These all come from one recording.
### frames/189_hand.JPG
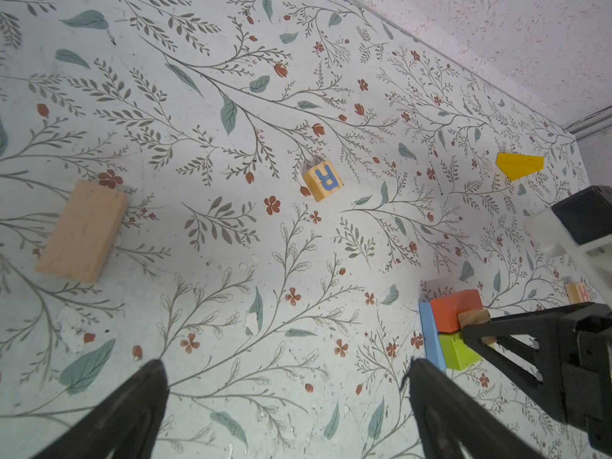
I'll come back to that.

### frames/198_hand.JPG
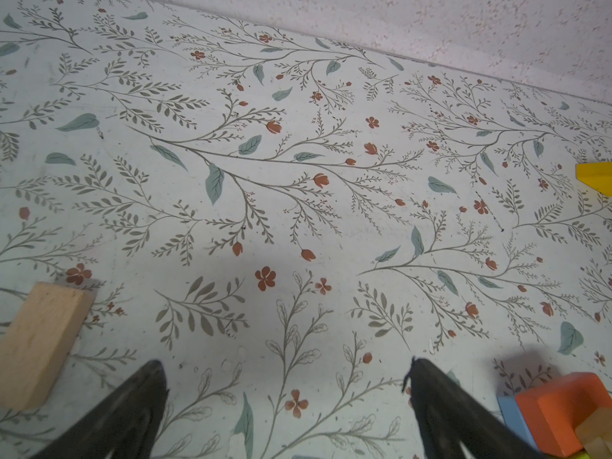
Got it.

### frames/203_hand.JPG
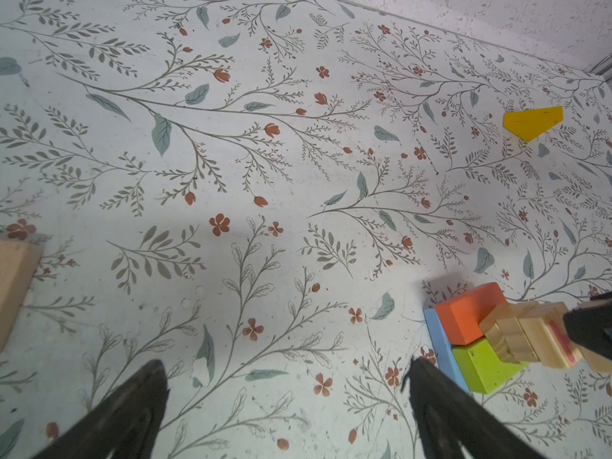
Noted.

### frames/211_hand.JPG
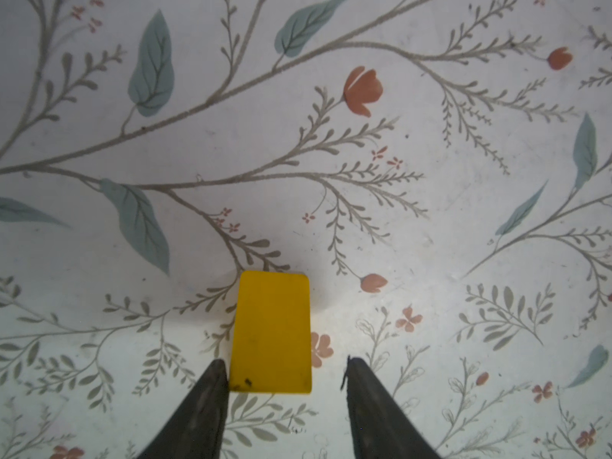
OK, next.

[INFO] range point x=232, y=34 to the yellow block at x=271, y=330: 4 in
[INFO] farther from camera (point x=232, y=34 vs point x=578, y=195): point x=578, y=195
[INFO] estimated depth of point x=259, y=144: 4 in
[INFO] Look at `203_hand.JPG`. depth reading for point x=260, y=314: 7 in
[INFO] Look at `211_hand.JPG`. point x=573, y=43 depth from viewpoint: 4 in
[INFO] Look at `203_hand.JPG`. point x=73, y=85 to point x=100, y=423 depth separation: 6 in
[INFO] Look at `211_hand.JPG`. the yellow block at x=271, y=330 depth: 4 in
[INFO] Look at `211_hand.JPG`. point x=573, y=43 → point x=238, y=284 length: 6 in
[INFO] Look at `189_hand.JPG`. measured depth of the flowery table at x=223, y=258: 8 in
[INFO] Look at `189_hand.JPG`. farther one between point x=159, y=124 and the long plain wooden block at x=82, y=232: point x=159, y=124
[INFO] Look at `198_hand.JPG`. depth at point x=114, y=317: 6 in
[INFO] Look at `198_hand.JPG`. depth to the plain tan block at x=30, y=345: 5 in
